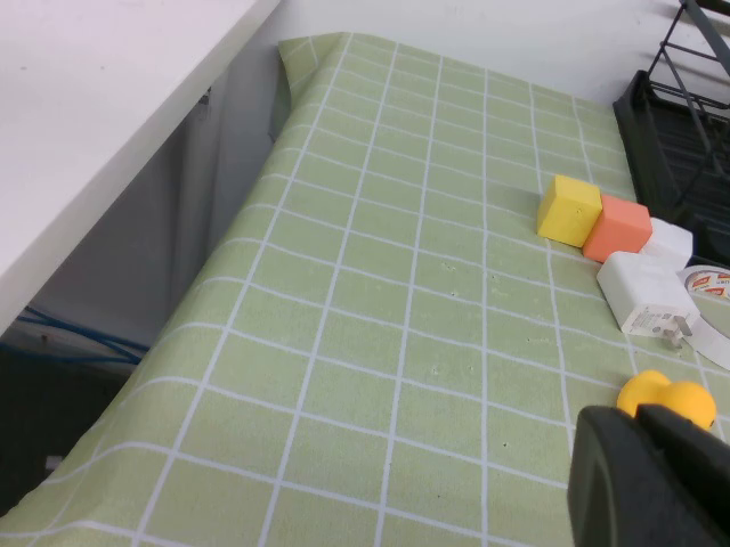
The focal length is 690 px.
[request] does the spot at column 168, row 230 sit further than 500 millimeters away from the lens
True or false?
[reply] true
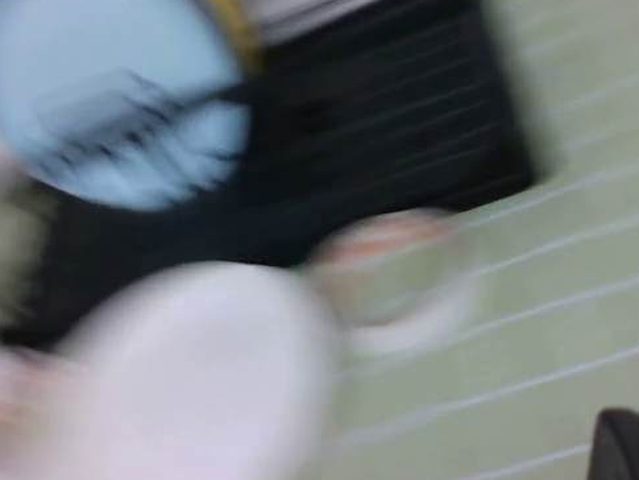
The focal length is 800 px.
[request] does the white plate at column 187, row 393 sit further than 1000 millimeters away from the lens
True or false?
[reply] false
